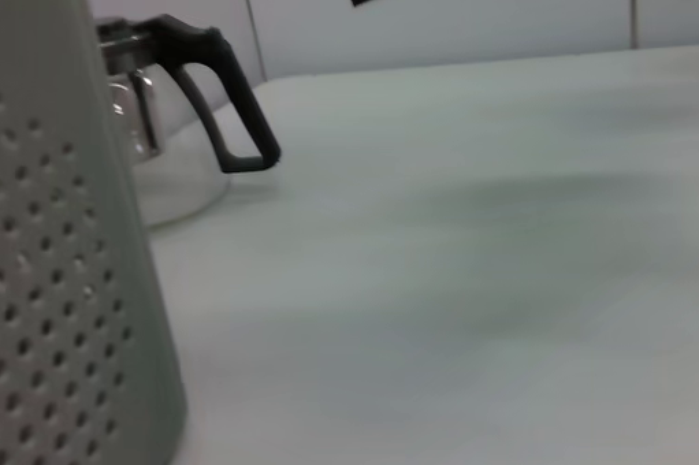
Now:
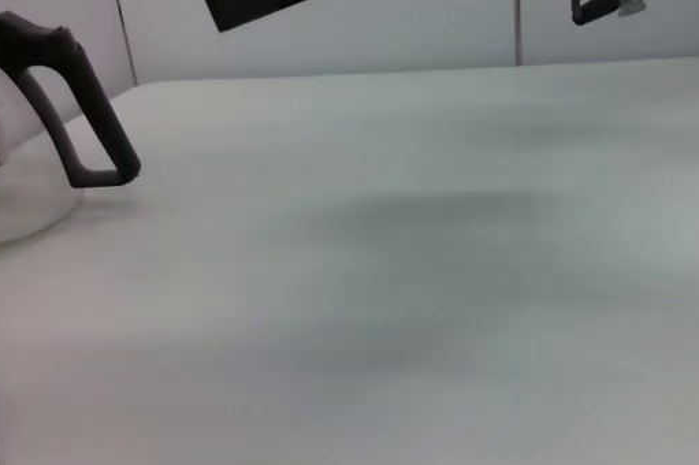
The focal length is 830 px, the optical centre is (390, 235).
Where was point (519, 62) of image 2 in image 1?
[633, 46]
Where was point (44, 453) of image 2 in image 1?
[218, 391]
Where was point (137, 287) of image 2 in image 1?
[283, 258]
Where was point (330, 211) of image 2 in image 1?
[452, 190]
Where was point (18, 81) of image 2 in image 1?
[175, 76]
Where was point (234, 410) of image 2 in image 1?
[376, 360]
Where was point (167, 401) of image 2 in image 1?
[318, 351]
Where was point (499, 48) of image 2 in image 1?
[614, 33]
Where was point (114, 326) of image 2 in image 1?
[266, 290]
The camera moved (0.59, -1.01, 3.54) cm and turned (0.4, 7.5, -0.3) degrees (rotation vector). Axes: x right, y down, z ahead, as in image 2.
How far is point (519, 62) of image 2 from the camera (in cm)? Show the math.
Same point in image 1: (633, 46)
Lens distortion: small
Without the rotation = (633, 46) rotated by (-0.4, -7.5, 0.3) degrees = (519, 58)
Disparity in y = 58 - 62 = -4 px, too small to triangulate
Depth ~ 78.3 cm
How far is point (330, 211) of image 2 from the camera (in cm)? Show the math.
Same point in image 1: (452, 190)
Lens distortion: small
Without the rotation = (452, 190) rotated by (-0.4, -7.5, 0.3) degrees = (343, 196)
Disparity in y = 196 - 211 = -15 px
Pixels from centre = 196 - 235 = -39 px
Depth = (focal length * move down - pixels from centre * move ahead) / disparity = (830 * (-1.01) - (-39) * 3.54) / (-15) = (-838.3 - (-138.06)) / (-15) = -700.24 / (-15) = 46.7 cm
